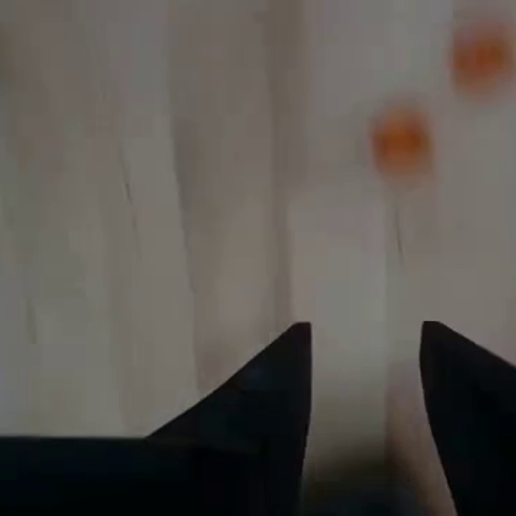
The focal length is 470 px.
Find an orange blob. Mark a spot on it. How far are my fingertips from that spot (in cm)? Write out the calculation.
Where the fingertips would meet: pixel (362, 341), depth ≈ 10.9 cm
Orange blob: pixel (403, 148), depth ≈ 18.3 cm
Forward = object depth - fingertip depth = 18.3 - 10.9 = 7.4 cm
Right of the fingertips ≈ 2.3 cm
Down from the fingertips ≈ -6.3 cm
Total distance = √(forward² + right² + down²) = √(7.4² + 2.3² + (-6.3)²) = 10.0 cm
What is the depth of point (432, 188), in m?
0.18
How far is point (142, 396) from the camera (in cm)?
24.0
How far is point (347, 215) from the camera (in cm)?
19.5
